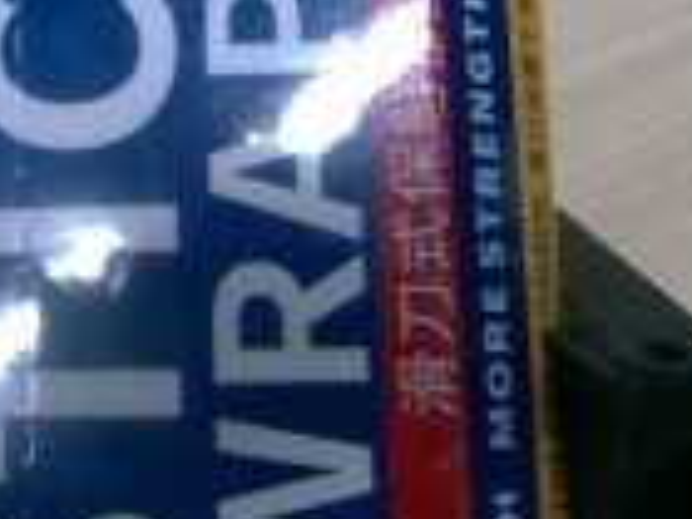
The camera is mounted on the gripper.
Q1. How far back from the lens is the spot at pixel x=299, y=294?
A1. 7.7 cm.

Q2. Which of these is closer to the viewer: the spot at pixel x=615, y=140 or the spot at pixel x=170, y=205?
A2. The spot at pixel x=170, y=205.

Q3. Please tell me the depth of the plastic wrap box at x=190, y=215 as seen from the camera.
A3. 7.6 cm.

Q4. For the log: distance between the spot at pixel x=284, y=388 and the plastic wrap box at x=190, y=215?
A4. 1.4 cm.

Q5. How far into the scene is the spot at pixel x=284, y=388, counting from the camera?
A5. 7.6 cm.

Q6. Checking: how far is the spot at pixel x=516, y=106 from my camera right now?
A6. 8.4 cm.

